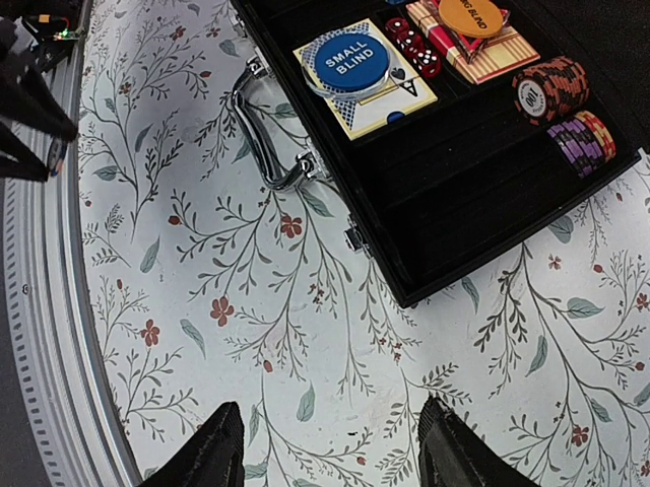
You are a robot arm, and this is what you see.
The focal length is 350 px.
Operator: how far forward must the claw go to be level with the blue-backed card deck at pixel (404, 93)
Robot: 0.163 metres along the approach axis.
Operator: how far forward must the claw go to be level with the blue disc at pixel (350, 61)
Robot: 0.168 metres along the approach axis.
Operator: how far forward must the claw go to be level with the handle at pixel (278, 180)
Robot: 0.153 metres along the approach axis.
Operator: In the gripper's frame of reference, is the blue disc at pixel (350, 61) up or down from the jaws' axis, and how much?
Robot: Jog 0.106 metres up.
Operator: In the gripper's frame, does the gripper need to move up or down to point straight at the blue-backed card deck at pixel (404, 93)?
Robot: Go up.
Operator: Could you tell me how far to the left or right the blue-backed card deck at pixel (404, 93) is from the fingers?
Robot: Probably 0.049 metres to the right.
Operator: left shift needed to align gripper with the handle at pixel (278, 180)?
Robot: Yes
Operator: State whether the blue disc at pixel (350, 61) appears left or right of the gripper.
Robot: Right.
